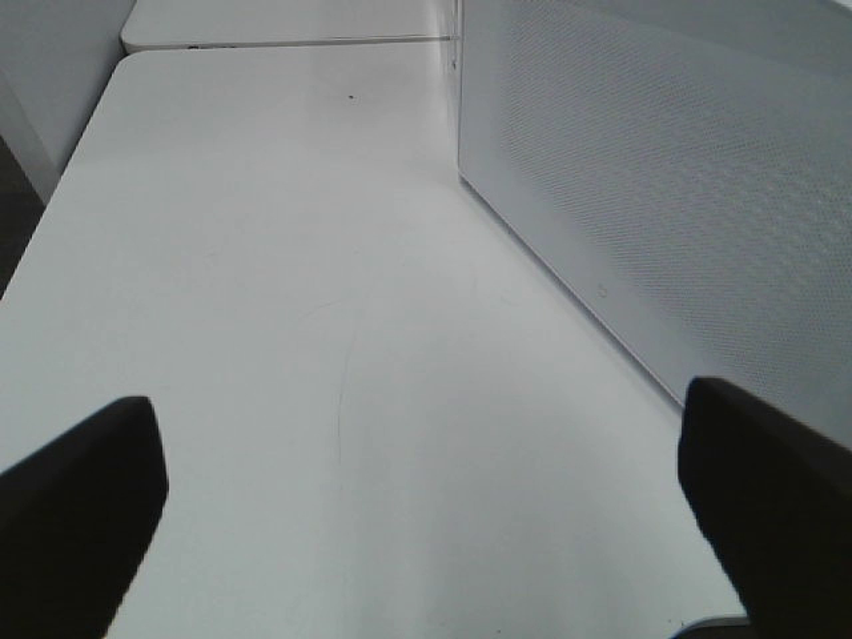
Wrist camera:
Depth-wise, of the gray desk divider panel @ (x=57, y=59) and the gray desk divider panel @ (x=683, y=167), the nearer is the gray desk divider panel @ (x=683, y=167).
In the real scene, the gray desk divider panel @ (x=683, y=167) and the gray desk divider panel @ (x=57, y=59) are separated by 0.539 meters, point to point.
